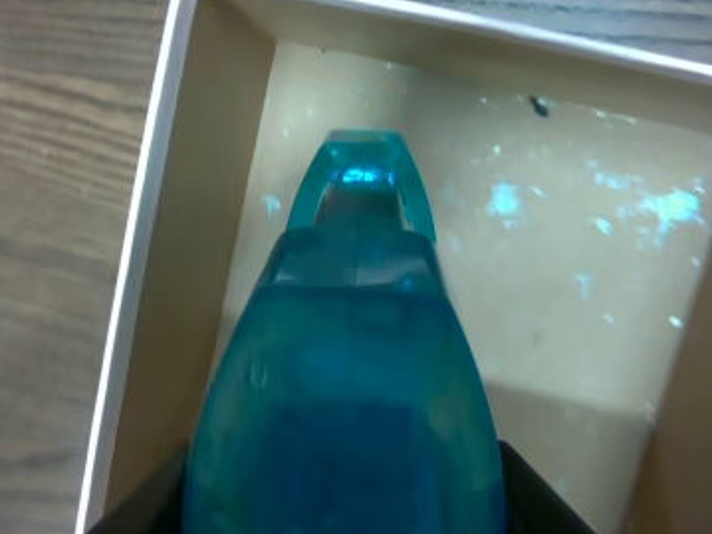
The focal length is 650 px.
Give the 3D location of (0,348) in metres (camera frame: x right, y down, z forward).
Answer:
(-0.159, 0.036, 0.283)

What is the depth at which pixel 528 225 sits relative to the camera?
0.826 feet

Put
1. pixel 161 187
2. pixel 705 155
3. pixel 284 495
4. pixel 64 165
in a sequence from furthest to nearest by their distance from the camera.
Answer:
pixel 64 165
pixel 705 155
pixel 161 187
pixel 284 495

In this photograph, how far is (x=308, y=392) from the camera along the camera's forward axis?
2.59 inches

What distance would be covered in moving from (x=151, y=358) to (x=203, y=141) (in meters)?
0.07

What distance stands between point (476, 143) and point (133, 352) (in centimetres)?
14.8

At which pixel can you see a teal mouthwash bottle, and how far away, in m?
(344, 423), 0.065 m

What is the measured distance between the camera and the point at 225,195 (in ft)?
0.75

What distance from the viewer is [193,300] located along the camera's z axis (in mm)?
221

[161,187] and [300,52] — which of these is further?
[300,52]

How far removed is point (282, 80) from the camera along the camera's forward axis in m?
0.25

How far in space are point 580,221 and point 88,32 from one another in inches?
8.33

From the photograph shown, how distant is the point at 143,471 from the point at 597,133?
201 mm

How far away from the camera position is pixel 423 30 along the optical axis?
0.17m

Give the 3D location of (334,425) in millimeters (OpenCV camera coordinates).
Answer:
(-2, 16, 65)

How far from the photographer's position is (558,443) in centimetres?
26.6

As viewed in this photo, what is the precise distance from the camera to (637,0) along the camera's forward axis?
9.31 inches

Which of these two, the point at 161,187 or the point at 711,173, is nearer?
the point at 161,187
